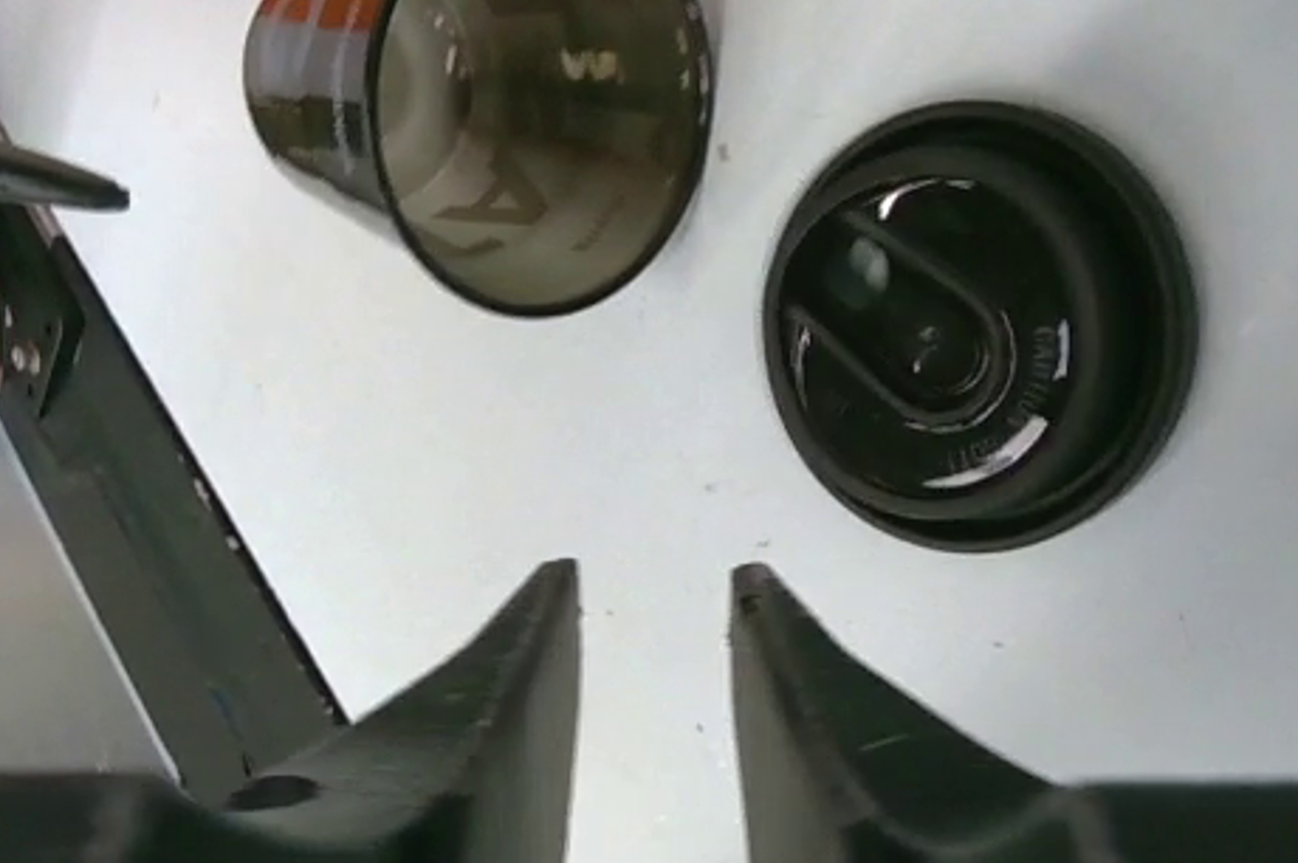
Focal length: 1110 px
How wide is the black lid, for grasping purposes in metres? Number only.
0.083

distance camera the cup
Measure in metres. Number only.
0.274

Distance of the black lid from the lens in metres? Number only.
0.204

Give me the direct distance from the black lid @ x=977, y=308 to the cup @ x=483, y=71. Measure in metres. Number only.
0.142

